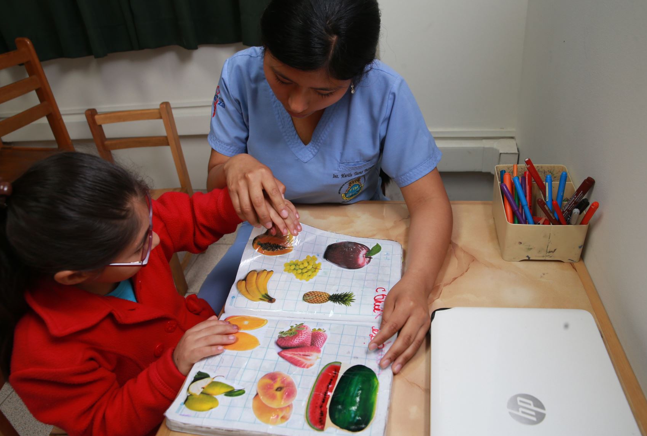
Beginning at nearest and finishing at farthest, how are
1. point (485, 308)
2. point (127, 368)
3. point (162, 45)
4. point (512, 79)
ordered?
point (485, 308) < point (127, 368) < point (512, 79) < point (162, 45)

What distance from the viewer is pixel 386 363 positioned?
57 cm

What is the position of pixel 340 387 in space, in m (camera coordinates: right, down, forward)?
(0.02, 0.21, 0.54)

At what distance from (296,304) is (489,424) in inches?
12.3

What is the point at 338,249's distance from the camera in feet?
2.58

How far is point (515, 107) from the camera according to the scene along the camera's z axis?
149 cm

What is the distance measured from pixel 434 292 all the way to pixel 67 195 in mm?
559

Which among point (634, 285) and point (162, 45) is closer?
point (634, 285)

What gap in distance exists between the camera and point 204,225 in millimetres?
908

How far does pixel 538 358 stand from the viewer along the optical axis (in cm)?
54

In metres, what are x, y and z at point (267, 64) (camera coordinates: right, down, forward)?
(-0.09, -0.26, 0.75)

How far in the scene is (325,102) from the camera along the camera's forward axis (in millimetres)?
773

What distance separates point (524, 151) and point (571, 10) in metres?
0.55

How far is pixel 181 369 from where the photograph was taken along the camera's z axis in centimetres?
61

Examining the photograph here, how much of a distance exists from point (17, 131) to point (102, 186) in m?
1.93

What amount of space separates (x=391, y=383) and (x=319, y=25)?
51 cm

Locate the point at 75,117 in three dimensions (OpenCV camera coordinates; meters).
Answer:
(-1.14, -0.46, 2.03)

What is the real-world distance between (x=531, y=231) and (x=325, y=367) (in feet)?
1.36

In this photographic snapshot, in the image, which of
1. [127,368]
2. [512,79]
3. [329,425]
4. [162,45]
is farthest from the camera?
[162,45]

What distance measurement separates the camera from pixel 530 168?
80cm

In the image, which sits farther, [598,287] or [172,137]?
[172,137]

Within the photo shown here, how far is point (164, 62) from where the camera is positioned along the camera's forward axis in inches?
74.8

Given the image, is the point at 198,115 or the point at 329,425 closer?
the point at 329,425
